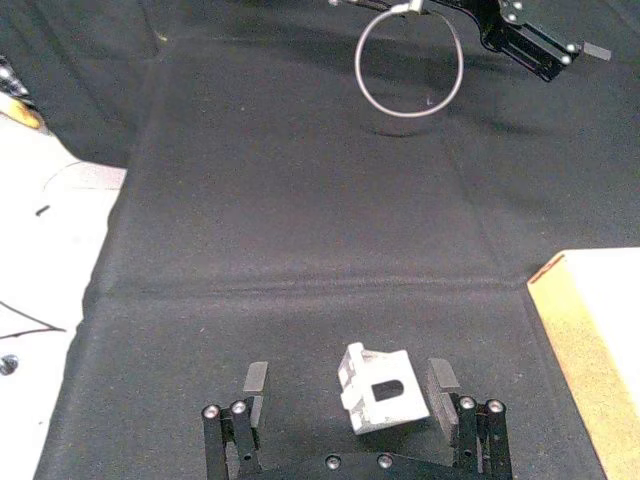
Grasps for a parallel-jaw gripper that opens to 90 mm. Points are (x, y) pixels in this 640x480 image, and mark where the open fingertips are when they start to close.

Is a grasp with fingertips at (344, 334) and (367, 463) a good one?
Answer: Yes

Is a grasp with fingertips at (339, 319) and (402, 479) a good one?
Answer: Yes

